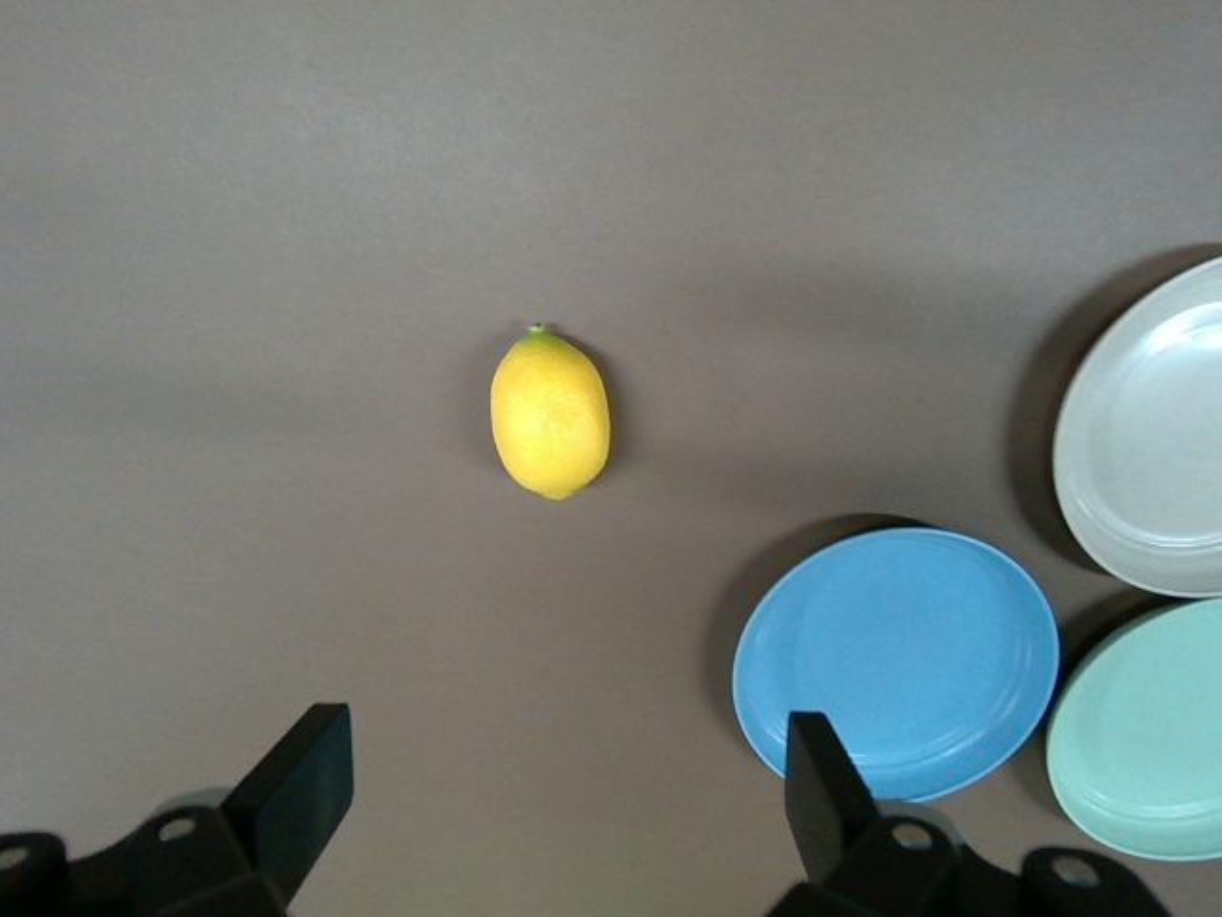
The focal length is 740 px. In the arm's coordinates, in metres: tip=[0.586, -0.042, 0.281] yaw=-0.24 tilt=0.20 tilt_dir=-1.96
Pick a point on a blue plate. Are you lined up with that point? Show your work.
Blue plate: at (898, 658)
Going straight down, the gripper lands at: (611, 454)
Error right in the image ≈ 0.179 m
Error up in the image ≈ -0.146 m
Image right, in the arm's axes = (cos(yaw), sin(yaw)) = (cos(-0.24), sin(-0.24)) = (0.971, -0.238)
Image up, in the arm's axes = (-sin(yaw), cos(yaw)) = (0.238, 0.971)
Move = error right * image right + error up * image up = 0.179 * (0.971, -0.238) + (-0.146) * (0.238, 0.971) = (0.139, -0.184) m
New position = tip + move = (0.586, -0.042) + (0.139, -0.184) = (0.725, -0.226) m
Distance to move = sqrt(0.139^2 + (-0.184)^2) = 0.231 m
Lined up (within 0.02 m)? 0.231 >= 0.02, so no
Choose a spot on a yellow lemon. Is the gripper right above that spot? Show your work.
Yellow lemon: at (548, 409)
Going straight down, the gripper lands at: (611, 454)
Error right in the image ≈ -0.030 m
Error up in the image ≈ 0.030 m
Image right, in the arm's axes = (cos(yaw), sin(yaw)) = (cos(-0.24), sin(-0.24)) = (0.971, -0.238)
Image up, in the arm's axes = (-sin(yaw), cos(yaw)) = (0.238, 0.971)
Move = error right * image right + error up * image up = -0.030 * (0.971, -0.238) + 0.030 * (0.238, 0.971) = (-0.022, 0.036) m
New position = tip + move = (0.586, -0.042) + (-0.022, 0.036) = (0.564, -0.006) m
Distance to move = sqrt((-0.022)^2 + 0.036^2) = 0.042 m
Lined up (within 0.02 m)? 0.042 >= 0.02, so no
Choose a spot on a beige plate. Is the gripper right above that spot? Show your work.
Beige plate: at (1146, 428)
Going straight down, the gripper lands at: (611, 454)
Error right in the image ≈ 0.303 m
Error up in the image ≈ 0.005 m
Image right, in the arm's axes = (cos(yaw), sin(yaw)) = (cos(-0.24), sin(-0.24)) = (0.971, -0.238)
Image up, in the arm's axes = (-sin(yaw), cos(yaw)) = (0.238, 0.971)
Move = error right * image right + error up * image up = 0.303 * (0.971, -0.238) + 0.005 * (0.238, 0.971) = (0.295, -0.067) m
New position = tip + move = (0.586, -0.042) + (0.295, -0.067) = (0.881, -0.109) m
Distance to move = sqrt(0.295^2 + (-0.067)^2) = 0.303 m
Lined up (within 0.02 m)? 0.303 >= 0.02, so no
